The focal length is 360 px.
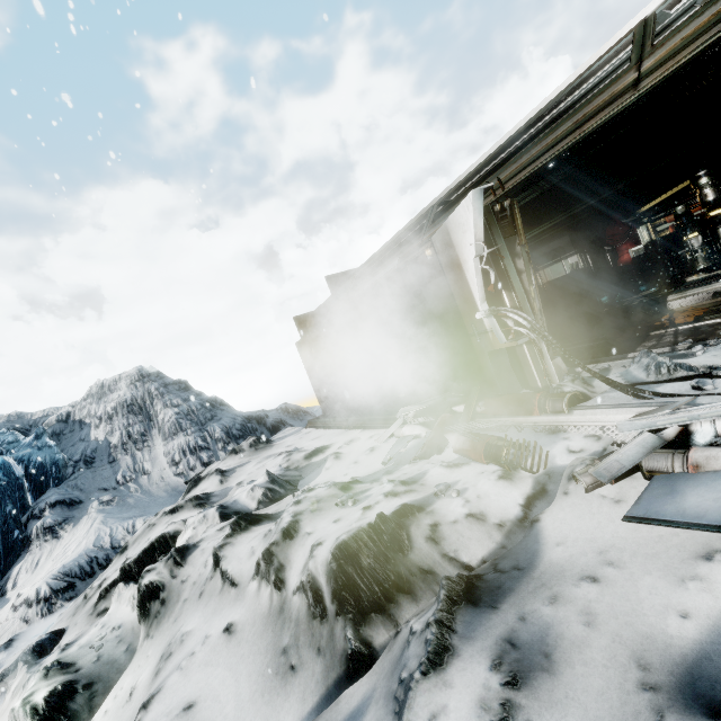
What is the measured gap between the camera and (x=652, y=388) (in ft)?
12.2

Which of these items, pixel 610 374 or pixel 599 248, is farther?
pixel 599 248

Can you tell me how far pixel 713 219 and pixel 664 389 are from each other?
731 centimetres

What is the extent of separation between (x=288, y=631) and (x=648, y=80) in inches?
228

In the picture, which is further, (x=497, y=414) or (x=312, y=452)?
(x=312, y=452)

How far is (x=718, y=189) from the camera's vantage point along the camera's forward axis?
7.79 meters

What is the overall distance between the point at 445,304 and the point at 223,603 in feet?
17.1

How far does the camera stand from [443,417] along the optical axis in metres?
5.66

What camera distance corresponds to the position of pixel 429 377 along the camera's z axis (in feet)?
22.9

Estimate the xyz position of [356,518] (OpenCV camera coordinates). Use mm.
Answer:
(-37, 1491, 3396)

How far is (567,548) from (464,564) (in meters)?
0.78

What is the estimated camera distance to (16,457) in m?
12.3

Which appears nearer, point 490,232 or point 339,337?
point 490,232

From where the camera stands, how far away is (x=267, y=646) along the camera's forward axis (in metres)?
2.97

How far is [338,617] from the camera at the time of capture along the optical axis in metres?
2.73

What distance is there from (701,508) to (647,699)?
1142 millimetres

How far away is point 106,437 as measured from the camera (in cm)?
1347

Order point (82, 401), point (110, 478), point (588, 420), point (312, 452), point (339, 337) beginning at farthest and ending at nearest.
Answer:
1. point (82, 401)
2. point (110, 478)
3. point (339, 337)
4. point (312, 452)
5. point (588, 420)

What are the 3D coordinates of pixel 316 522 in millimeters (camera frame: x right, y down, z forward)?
(-454, 1648, 3676)

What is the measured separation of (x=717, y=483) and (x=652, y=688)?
131 centimetres

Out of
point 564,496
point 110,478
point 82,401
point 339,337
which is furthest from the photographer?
point 82,401

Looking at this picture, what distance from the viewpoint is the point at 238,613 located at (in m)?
3.47

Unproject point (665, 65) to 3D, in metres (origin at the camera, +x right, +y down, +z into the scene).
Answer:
(2.72, -2.63, 3.22)
